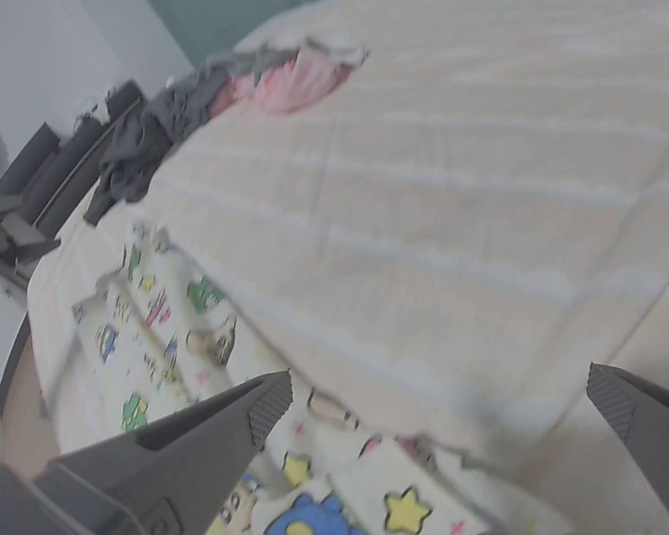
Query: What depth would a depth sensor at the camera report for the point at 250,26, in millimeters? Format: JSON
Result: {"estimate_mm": 1621}
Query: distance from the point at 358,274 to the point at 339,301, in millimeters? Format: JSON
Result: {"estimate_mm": 24}
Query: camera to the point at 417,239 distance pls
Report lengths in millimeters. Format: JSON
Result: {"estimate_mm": 222}
